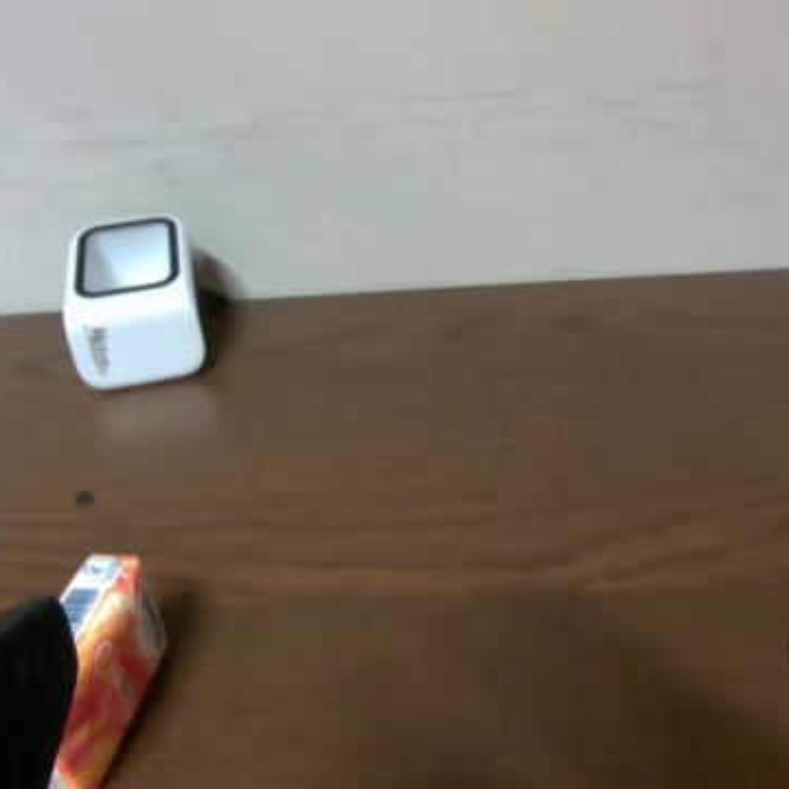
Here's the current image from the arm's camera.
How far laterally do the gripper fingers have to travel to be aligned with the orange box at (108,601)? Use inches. left 4.5
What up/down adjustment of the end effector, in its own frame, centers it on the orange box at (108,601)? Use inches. down 4.1
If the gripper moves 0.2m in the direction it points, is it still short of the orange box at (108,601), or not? no
